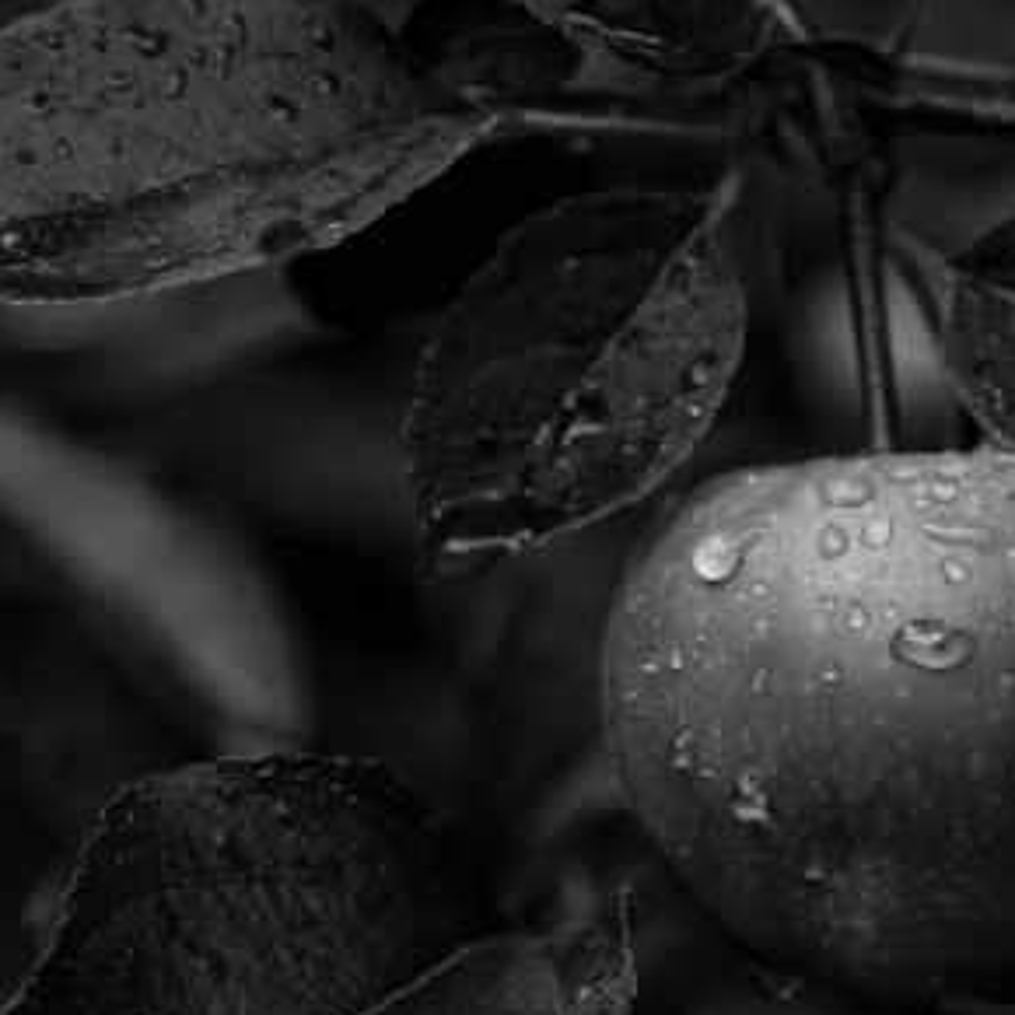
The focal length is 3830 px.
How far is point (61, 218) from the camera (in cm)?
39.0
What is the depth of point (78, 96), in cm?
40.1
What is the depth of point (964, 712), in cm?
39.8
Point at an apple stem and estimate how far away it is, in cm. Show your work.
Pixel: (862, 246)
Opposite edges: (838, 78), (890, 446)
Size in the image = sqrt((890 - 838)**2 + (446 - 78)**2) = 372 px
Physical size ~ 4.2 cm
Distance from the camera = focal length * physical size / size in the image = 3830 * 4.2 / 372 = 43.2 cm
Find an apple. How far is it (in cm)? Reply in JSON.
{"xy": [911, 712], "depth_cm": 39.7}
